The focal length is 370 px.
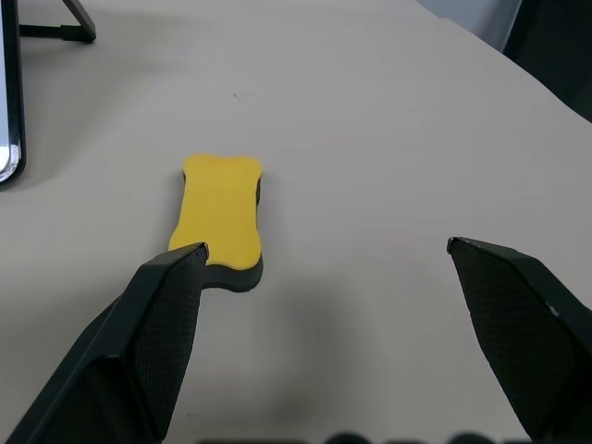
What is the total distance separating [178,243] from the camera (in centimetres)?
13.5

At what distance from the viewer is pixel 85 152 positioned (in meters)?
0.184

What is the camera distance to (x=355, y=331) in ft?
0.446

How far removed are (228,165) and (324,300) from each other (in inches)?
2.98

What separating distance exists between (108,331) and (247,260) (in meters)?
0.076

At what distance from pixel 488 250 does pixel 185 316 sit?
0.236 ft

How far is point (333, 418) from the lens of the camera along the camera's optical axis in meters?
0.114

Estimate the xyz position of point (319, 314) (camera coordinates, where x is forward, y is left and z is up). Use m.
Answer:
(0.140, -0.011, -0.036)

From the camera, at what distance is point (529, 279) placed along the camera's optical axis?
71 millimetres

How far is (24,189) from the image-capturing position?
0.536 ft

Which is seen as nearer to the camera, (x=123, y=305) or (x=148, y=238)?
(x=123, y=305)

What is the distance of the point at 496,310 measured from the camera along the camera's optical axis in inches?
3.15

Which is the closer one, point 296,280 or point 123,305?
point 123,305

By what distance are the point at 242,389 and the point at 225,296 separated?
0.037 meters

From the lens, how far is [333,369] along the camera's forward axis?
0.411 ft

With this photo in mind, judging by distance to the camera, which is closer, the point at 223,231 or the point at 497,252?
the point at 497,252

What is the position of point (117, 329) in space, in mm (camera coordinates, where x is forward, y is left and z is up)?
(61, 29, -18)

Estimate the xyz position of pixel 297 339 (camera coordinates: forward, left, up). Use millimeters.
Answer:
(132, -2, -43)

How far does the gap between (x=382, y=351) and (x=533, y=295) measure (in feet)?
0.236

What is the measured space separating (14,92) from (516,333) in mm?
214

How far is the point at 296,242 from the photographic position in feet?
0.537
